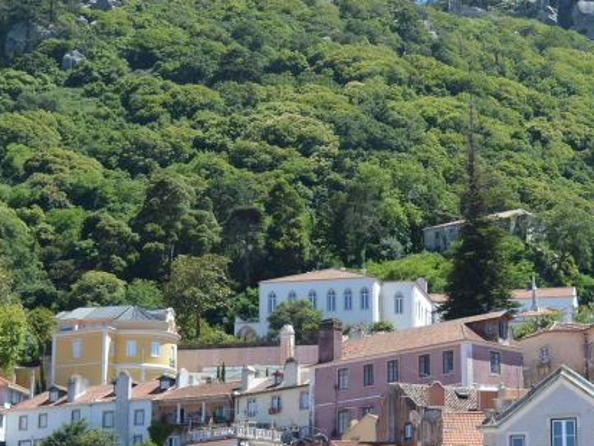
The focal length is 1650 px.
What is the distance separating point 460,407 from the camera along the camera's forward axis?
7738cm

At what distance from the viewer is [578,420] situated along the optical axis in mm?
49232

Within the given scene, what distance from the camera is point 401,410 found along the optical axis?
7784cm

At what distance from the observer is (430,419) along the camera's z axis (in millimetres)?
72222

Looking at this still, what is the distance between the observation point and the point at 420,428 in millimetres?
73418

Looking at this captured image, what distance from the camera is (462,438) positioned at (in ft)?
218

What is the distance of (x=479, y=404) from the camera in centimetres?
7802
